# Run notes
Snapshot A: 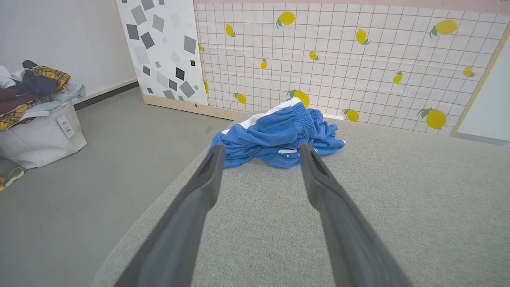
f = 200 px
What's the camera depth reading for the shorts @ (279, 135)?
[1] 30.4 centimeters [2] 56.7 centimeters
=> 1
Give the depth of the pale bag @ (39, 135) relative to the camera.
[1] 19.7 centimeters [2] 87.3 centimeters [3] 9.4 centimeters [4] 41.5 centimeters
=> 2
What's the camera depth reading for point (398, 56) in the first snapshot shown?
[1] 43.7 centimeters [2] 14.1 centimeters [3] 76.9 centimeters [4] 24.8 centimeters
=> 3
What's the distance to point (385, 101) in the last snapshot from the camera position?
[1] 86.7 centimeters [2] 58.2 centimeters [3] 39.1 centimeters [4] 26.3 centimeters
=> 1
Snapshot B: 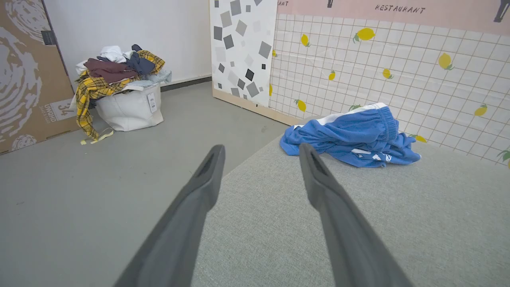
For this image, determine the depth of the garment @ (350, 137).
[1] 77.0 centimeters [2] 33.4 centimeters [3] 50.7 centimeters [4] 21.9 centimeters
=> 2
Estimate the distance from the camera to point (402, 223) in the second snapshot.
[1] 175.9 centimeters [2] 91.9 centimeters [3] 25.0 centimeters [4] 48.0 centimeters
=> 3
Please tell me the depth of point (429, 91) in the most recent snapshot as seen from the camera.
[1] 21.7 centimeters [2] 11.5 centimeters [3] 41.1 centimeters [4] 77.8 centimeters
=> 4
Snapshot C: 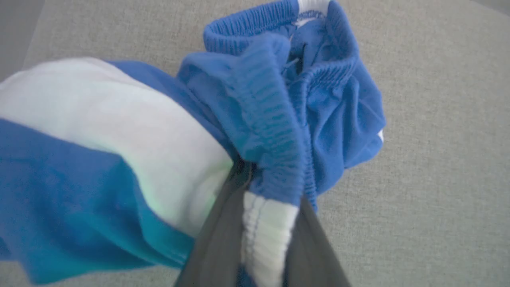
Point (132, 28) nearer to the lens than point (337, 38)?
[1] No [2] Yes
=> 1
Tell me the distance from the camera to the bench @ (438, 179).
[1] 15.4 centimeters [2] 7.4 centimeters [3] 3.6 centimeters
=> 1
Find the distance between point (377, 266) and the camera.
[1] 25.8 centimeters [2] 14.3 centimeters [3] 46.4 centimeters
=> 2
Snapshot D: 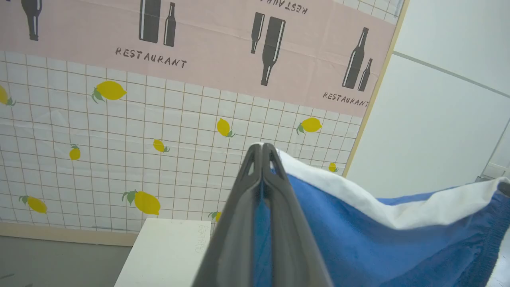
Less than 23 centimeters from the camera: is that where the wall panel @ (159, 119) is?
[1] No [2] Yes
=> 1
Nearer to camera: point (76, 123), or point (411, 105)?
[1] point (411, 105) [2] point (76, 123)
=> 2
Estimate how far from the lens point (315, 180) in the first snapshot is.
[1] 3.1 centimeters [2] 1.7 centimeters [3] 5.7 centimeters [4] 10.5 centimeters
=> 4
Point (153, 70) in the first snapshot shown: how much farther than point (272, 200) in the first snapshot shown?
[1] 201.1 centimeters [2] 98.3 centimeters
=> 2
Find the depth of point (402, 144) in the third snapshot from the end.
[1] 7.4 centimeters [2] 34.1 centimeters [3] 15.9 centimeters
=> 2
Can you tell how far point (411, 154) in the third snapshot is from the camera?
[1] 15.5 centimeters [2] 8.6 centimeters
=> 1
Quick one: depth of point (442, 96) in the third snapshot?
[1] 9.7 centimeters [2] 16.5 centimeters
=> 2
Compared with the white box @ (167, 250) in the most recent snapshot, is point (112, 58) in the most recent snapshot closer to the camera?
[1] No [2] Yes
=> 2
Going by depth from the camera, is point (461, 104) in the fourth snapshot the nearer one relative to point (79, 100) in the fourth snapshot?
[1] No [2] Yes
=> 1
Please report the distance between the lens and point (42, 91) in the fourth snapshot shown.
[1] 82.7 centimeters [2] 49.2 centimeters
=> 2
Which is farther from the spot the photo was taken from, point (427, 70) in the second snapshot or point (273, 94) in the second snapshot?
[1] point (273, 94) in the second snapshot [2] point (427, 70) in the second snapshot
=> 1
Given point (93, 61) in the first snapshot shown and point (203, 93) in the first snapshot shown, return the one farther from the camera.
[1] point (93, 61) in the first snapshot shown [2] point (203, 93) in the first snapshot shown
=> 1
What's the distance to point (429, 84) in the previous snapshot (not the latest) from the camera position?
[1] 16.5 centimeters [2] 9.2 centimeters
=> 1
